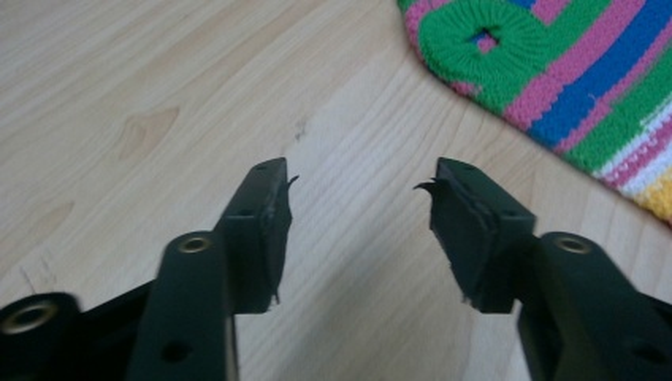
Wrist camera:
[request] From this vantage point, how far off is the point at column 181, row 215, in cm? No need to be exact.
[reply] 15 cm
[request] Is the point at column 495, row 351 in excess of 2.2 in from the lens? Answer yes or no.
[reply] Yes
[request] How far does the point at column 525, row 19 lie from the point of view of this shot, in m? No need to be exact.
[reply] 0.18 m
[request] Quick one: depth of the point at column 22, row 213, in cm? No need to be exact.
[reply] 15 cm
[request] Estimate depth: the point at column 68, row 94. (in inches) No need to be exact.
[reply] 7 in
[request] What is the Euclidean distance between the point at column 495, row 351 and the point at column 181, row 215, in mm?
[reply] 136 mm
